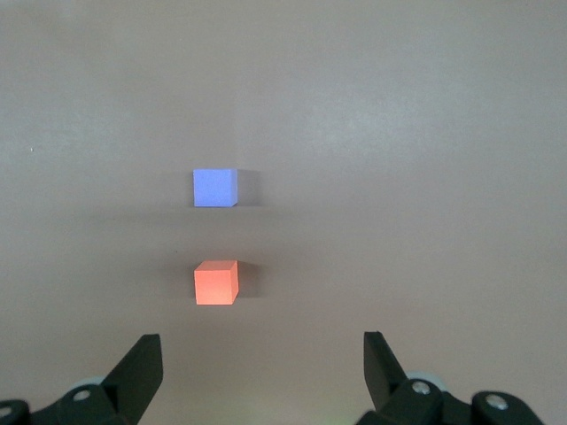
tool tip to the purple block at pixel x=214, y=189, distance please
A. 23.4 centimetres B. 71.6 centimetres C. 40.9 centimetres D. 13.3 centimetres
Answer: C. 40.9 centimetres
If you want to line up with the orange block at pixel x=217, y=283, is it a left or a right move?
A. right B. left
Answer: B. left
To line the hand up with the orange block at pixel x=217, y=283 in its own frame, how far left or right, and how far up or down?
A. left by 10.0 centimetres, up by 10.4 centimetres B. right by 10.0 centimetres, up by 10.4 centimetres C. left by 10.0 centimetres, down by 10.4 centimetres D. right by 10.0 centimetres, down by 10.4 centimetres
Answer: C. left by 10.0 centimetres, down by 10.4 centimetres
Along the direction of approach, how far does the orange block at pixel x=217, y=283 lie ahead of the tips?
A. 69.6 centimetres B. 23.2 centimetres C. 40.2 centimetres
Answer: C. 40.2 centimetres
